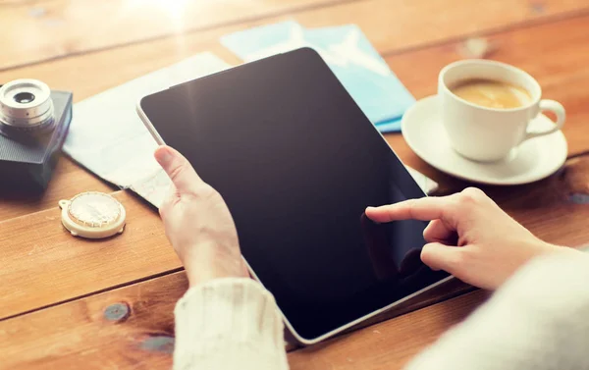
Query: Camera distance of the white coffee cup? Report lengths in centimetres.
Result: Around 87.7 cm.
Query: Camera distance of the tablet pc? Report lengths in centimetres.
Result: Around 83.5 cm.
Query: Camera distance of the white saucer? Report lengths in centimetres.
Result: Around 90.4 cm.
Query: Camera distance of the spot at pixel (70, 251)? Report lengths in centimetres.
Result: Around 81.4 cm.
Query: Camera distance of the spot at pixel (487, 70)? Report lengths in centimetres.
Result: Around 94.1 cm.
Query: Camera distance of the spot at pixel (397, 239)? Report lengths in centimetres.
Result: Around 81.8 cm.
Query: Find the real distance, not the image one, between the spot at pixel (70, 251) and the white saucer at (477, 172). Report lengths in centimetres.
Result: Around 34.7 cm.
